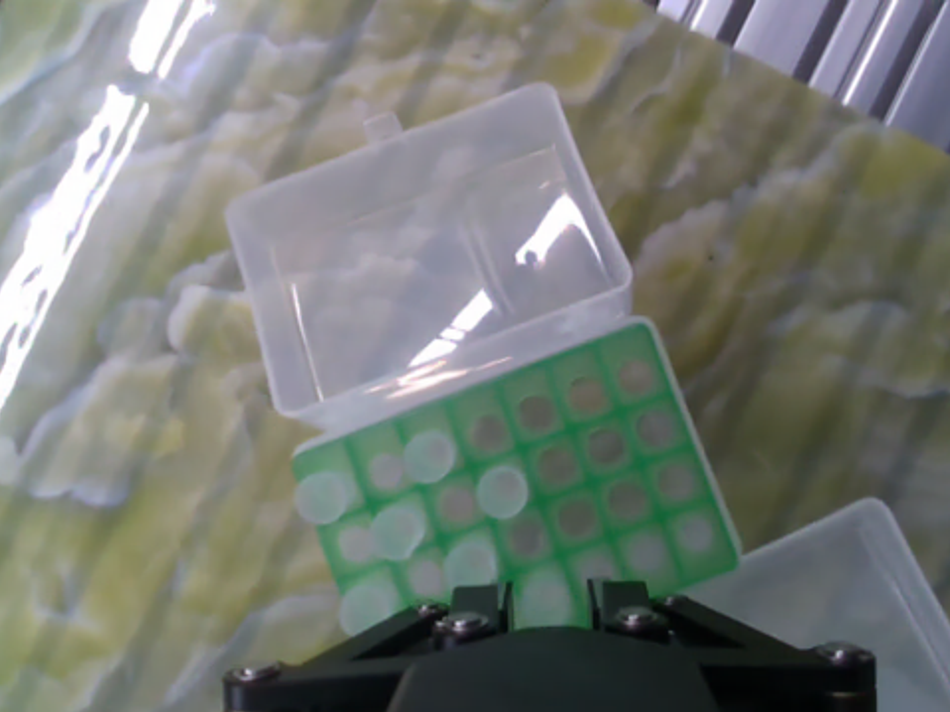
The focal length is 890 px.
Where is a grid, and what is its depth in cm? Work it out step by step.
Position in the image: (532, 484)
Edge pixels: (335, 580), (694, 441)
Span in the image = √((694 - 335)² + (580 - 441)²) = 385 px
Real span ≈ 11.8 cm
Depth = focal length × real span / span in the image = 890 × 11.8 / 385 = 27.3 cm
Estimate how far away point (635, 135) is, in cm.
41.6
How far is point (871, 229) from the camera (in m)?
0.416
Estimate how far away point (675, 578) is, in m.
0.281
